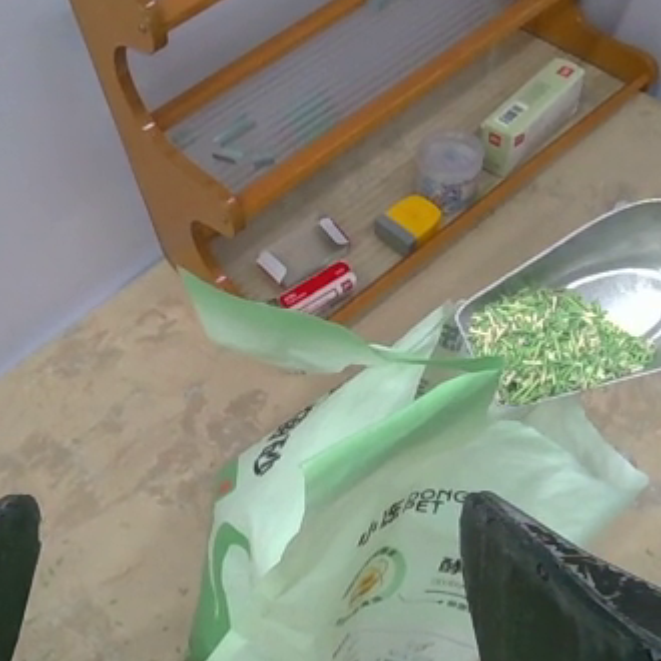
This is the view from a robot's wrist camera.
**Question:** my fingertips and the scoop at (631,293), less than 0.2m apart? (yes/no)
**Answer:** No.

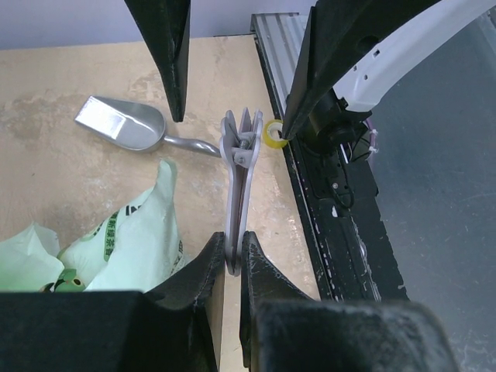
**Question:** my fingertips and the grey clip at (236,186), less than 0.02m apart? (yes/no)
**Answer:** No.

